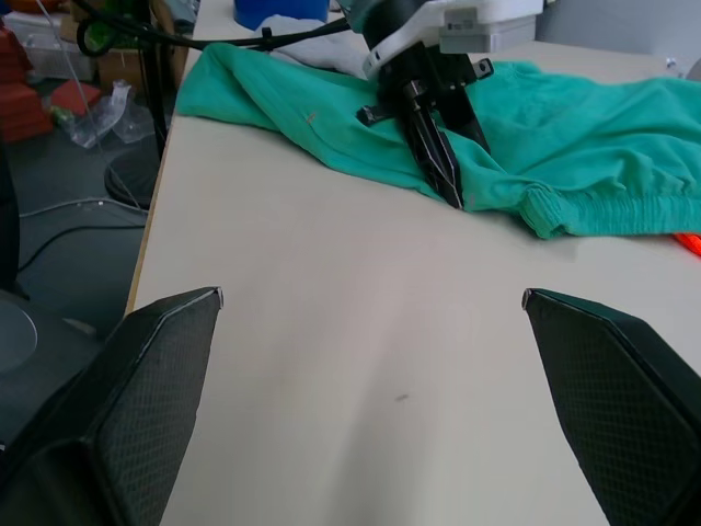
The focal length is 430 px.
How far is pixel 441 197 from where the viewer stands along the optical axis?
28.5 centimetres

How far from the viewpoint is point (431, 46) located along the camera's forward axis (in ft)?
0.862

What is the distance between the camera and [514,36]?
22.7 centimetres

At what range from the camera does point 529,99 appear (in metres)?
0.336

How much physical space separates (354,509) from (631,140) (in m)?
0.303

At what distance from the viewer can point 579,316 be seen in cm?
8.1

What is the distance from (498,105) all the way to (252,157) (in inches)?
7.53

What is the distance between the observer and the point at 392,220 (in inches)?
10.37

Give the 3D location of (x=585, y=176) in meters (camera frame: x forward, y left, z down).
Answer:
(0.277, -0.154, -0.055)

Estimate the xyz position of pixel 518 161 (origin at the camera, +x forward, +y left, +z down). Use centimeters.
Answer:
(29.8, -11.8, -6.9)

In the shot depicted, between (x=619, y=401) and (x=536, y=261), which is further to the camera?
(x=536, y=261)

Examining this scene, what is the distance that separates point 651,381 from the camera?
62mm

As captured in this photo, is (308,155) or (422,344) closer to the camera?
(422,344)

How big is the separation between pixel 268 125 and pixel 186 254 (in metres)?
0.140

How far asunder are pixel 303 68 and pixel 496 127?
14.7 cm

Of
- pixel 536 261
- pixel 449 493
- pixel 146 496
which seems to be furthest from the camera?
pixel 536 261

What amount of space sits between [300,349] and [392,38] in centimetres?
19.4

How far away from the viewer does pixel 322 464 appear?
0.152 m

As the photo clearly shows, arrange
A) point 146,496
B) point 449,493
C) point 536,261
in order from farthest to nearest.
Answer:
point 536,261 > point 449,493 > point 146,496

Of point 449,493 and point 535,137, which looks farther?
point 535,137

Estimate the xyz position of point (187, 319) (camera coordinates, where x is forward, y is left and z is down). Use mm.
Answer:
(83, 31, 11)

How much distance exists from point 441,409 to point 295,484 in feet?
0.212

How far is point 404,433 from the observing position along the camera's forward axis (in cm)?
16.4
